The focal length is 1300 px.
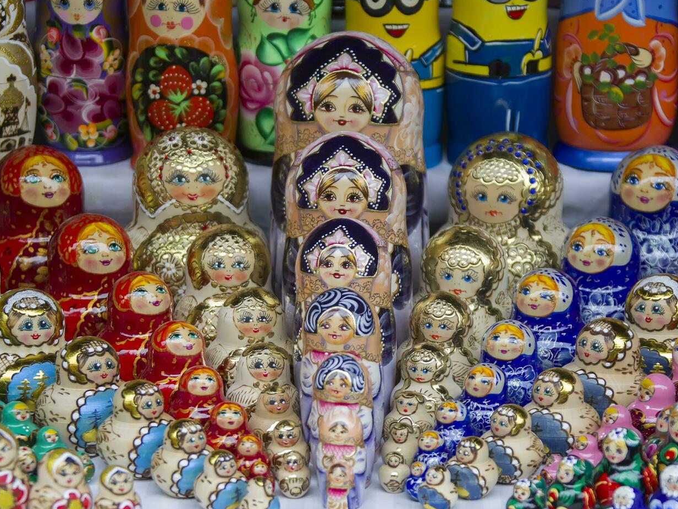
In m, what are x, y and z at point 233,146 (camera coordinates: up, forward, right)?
(0.26, 3.11, -0.25)

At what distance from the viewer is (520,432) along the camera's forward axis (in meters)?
2.49

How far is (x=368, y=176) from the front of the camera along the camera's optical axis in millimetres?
2713

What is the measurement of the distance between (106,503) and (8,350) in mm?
538

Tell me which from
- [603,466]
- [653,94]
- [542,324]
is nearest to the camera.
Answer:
[603,466]

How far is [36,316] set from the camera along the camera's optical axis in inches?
105

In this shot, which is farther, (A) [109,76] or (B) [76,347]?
(A) [109,76]

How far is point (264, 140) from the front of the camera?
342 centimetres

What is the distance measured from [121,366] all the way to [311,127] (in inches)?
26.2

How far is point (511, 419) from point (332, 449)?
354 mm

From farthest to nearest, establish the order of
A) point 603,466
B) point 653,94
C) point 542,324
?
point 653,94
point 542,324
point 603,466

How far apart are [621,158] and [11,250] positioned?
5.09 feet

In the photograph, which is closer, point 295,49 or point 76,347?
point 76,347

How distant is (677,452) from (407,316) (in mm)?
721

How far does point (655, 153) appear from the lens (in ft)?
9.95

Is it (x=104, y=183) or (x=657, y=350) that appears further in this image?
(x=104, y=183)

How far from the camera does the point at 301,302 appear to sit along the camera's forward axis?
8.68 ft

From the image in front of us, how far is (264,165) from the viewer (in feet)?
11.3

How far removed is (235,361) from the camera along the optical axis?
272 cm

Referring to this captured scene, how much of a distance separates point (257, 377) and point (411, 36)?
1084 millimetres

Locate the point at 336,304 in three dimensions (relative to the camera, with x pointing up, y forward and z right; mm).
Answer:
(-93, 2453, -5)

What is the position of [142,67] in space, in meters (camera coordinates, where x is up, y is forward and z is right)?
(0.46, 3.25, -0.49)

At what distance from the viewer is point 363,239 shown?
101 inches
